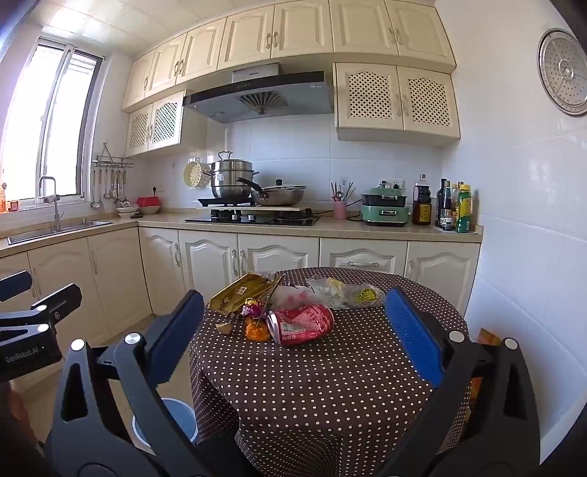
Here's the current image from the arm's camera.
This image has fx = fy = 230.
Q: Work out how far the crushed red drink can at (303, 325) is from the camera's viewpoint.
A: Roughly 13.5 in from the viewpoint.
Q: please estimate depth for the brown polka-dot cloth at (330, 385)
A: The camera is 9.5 in from the brown polka-dot cloth at (330, 385).
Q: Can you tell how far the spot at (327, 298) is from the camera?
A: It's 15.2 in away.
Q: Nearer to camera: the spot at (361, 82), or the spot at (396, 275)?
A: It's the spot at (396, 275).
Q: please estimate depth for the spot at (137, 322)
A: 48.2 in, roughly.
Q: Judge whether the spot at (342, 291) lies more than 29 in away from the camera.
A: No.
